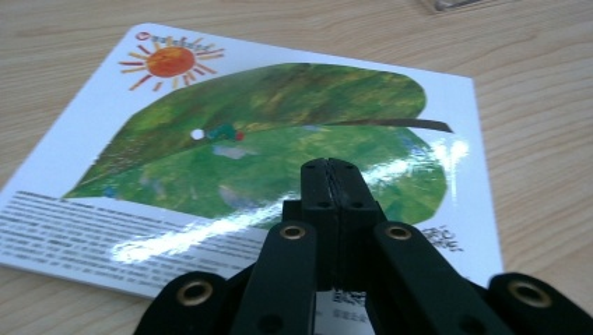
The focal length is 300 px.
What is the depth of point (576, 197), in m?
0.139
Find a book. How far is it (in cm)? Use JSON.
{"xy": [153, 183], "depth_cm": 11.7}
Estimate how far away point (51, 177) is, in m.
0.115
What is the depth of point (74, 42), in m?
0.171
